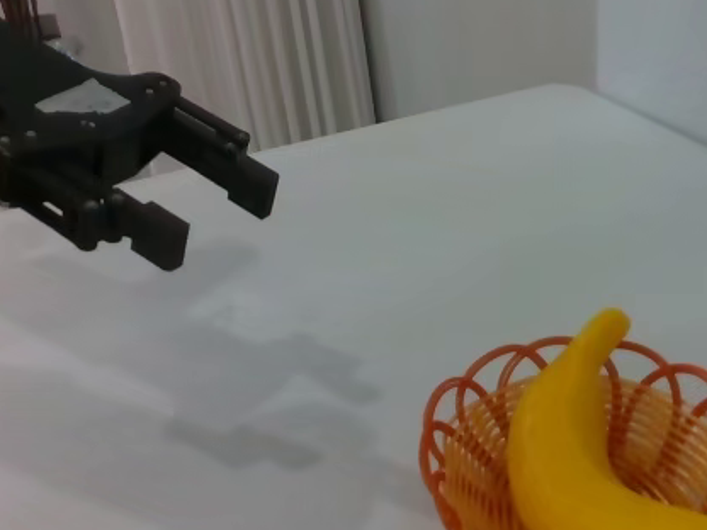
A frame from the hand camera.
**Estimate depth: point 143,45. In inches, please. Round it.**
About 79 in.

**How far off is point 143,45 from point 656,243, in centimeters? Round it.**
About 158 cm.

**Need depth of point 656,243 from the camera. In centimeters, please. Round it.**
About 59 cm.

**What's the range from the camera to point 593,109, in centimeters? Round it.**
About 79 cm.

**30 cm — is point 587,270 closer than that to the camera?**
Nope.

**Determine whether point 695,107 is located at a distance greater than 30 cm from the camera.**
Yep.

